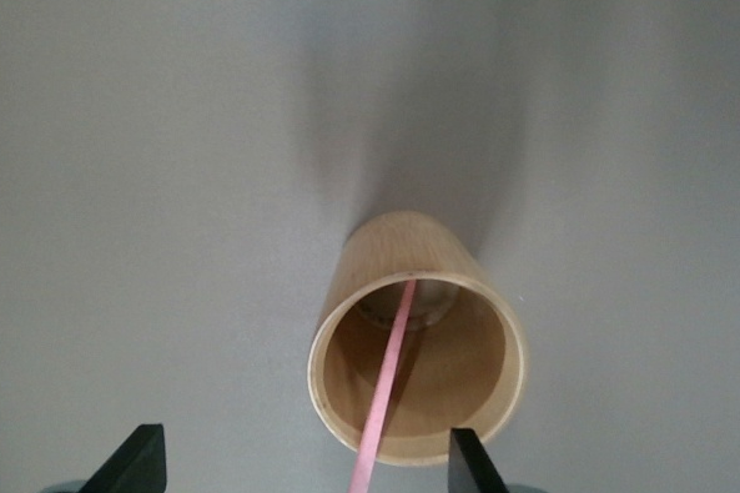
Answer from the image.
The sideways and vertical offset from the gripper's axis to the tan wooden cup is 0.065 metres to the right and 0.001 metres up.
